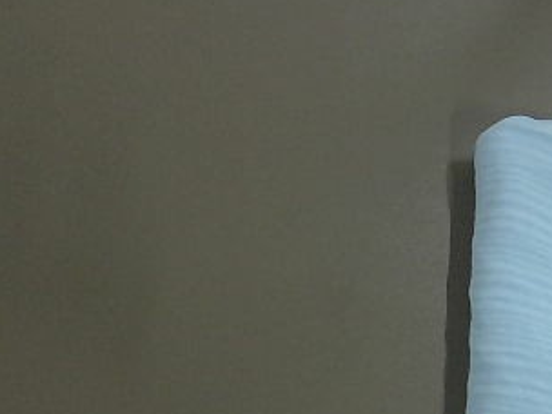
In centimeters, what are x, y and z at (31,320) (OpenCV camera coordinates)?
(-8.6, 4.1, 30.6)

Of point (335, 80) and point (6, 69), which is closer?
point (6, 69)

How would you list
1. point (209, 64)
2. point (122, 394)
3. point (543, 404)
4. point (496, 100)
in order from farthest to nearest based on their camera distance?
point (496, 100)
point (209, 64)
point (543, 404)
point (122, 394)

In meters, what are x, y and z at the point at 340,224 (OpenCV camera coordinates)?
(0.026, 0.007, 0.343)

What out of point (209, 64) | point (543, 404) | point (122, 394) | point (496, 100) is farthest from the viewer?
point (496, 100)

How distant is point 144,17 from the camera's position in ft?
1.170

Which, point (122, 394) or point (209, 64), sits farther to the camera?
point (209, 64)

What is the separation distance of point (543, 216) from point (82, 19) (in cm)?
20.8

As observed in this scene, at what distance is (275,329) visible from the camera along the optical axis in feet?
1.056

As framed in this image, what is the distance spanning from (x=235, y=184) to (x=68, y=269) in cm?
7.2

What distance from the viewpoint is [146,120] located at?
34.1cm

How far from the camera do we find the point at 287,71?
1.187 ft

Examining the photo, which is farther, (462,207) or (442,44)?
(442,44)

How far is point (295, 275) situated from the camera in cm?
33.1

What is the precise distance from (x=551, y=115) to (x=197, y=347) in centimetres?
19.5

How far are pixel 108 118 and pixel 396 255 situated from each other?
12.6 cm

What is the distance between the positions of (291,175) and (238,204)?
2.6 centimetres

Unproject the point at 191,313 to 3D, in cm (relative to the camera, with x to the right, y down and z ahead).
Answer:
(-3.1, 4.0, 31.8)

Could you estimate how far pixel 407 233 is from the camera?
348 millimetres

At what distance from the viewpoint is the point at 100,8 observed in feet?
1.161

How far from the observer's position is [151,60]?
350 millimetres

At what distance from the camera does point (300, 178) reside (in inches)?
13.62

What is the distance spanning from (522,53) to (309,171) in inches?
4.84
